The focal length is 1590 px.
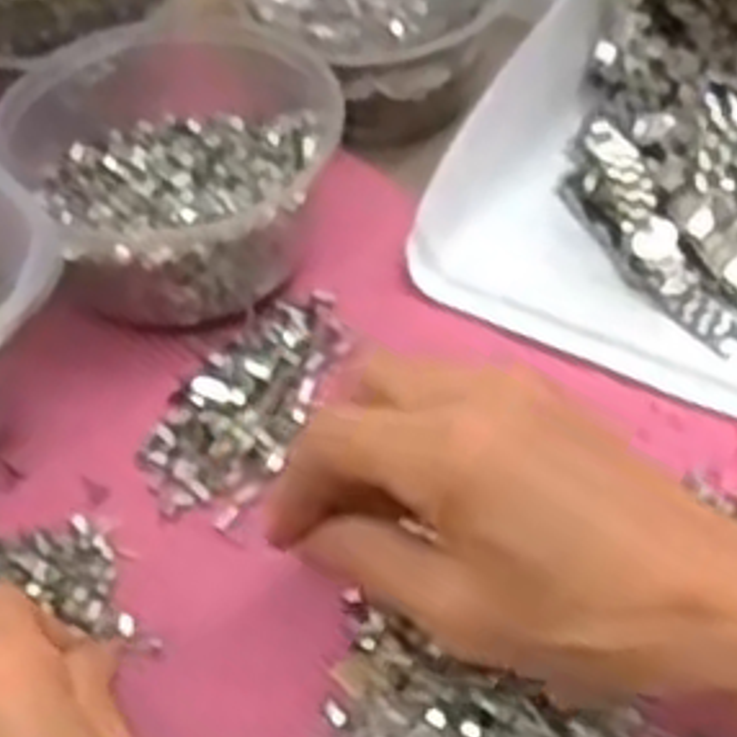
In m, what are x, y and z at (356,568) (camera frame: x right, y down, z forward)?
(-0.003, 0.052, 0.413)

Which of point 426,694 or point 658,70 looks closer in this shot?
point 426,694

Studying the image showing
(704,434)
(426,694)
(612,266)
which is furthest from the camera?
(612,266)

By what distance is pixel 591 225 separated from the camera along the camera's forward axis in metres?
0.559

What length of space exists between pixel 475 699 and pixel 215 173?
222 mm

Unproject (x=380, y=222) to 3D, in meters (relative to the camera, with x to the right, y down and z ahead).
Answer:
(0.004, -0.051, 0.566)

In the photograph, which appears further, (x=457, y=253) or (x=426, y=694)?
(x=457, y=253)

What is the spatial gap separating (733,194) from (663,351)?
0.206ft

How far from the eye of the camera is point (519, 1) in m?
0.651

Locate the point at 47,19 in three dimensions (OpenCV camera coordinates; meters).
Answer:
(-0.113, -0.123, 0.566)

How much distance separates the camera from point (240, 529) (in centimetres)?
47.5

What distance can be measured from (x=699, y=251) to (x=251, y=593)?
7.45 inches

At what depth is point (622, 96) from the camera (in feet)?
1.907

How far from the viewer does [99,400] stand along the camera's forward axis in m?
0.517

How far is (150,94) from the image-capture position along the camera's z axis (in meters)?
0.606

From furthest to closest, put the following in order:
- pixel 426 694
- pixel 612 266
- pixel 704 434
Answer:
pixel 612 266
pixel 704 434
pixel 426 694

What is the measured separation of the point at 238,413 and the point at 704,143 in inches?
7.14

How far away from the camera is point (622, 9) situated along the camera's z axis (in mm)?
599

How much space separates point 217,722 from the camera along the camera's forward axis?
1.414 feet

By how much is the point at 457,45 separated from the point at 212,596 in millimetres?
237

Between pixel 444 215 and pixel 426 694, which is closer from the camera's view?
pixel 426 694

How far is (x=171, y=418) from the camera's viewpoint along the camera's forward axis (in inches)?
19.82

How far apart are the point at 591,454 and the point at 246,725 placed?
0.128 m
